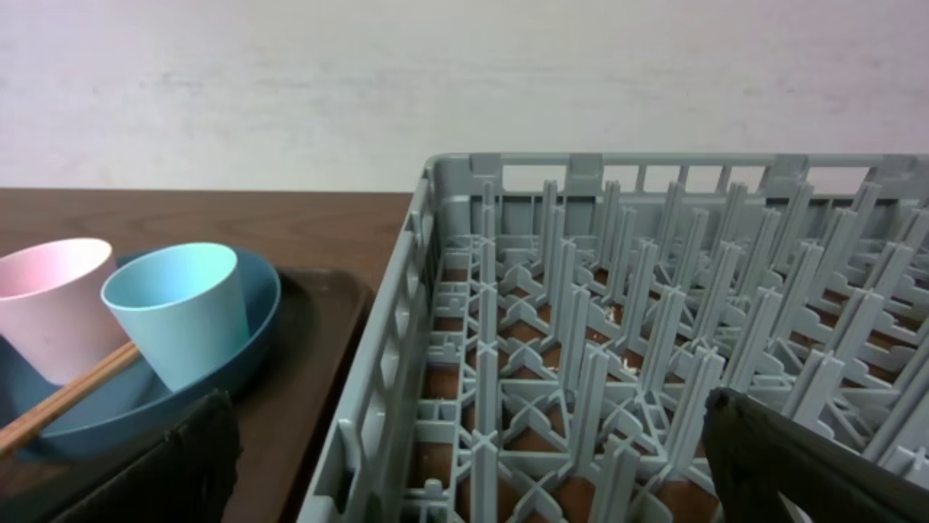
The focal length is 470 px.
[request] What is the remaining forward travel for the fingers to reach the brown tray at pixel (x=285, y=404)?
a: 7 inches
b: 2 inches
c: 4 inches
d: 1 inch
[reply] a
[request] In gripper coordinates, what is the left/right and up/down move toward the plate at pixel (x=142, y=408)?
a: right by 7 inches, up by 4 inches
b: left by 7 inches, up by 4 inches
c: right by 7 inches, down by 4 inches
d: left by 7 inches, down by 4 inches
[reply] d
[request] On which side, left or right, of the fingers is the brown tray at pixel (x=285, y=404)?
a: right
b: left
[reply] b
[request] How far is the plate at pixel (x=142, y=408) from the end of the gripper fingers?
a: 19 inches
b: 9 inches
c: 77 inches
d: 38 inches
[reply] b
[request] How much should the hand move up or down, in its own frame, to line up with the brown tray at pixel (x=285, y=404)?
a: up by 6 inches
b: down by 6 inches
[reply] b
